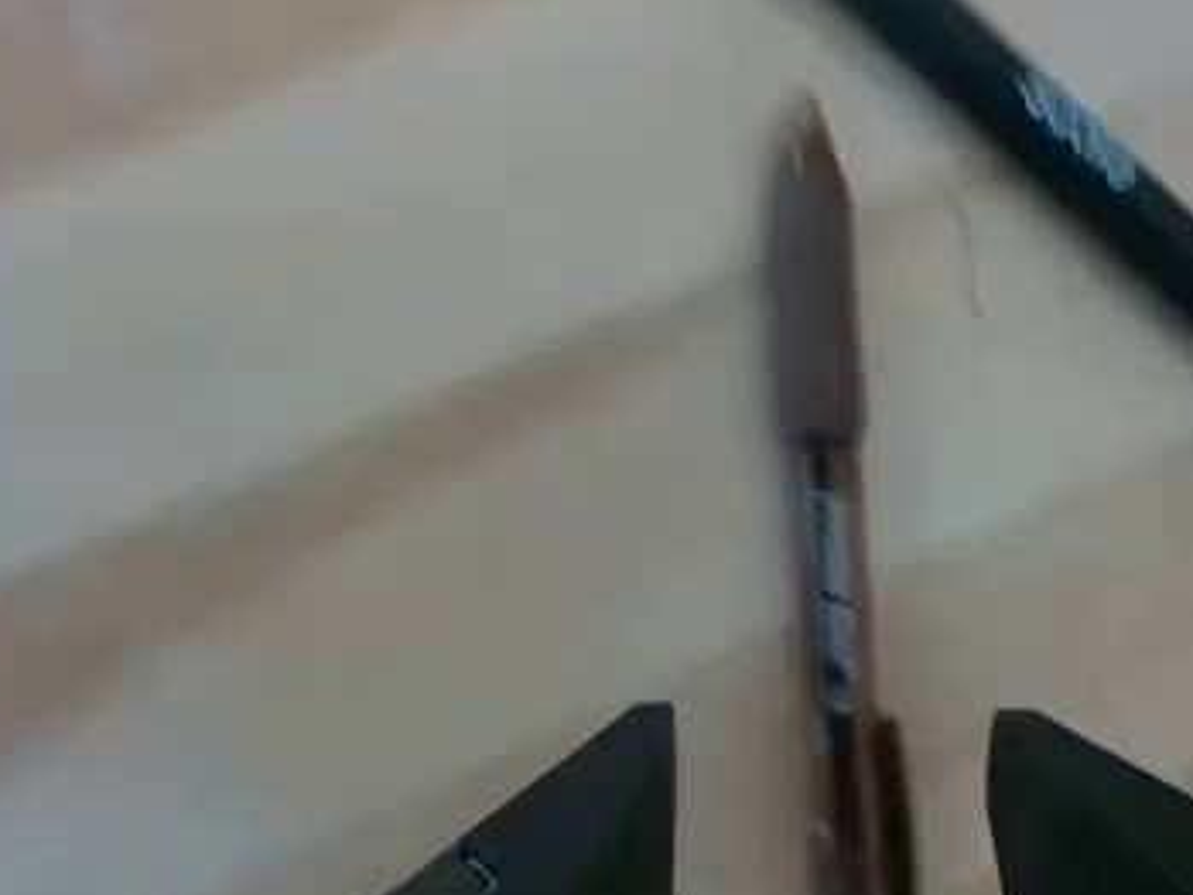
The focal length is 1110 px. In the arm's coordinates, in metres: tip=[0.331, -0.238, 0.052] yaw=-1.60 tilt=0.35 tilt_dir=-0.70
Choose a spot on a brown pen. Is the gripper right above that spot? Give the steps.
Brown pen: pixel (825, 585)
Spot straight below the gripper: (746, 684)
Error right in the picture ~ 0.011 m
Error up in the picture ~ 0.013 m
Picture right, in the arm's axes = (cos(yaw), sin(yaw)) = (cos(-1.60), sin(-1.60)) = (-0.029, -1.000)
Picture up, in the arm's axes = (-sin(yaw), cos(yaw)) = (1.000, -0.029)
Move = error right * picture right + error up * picture up = 0.011 * (-0.029, -1.000) + 0.013 * (1.000, -0.029) = (0.013, -0.011) m
New position = tip + move = (0.331, -0.238) + (0.013, -0.011) = (0.344, -0.249) m
Length of the move = sqrt(0.013**2 + (-0.011)**2) = 0.017 m
Lined up (within 0.02 m)? 0.017 < 0.02, so yes
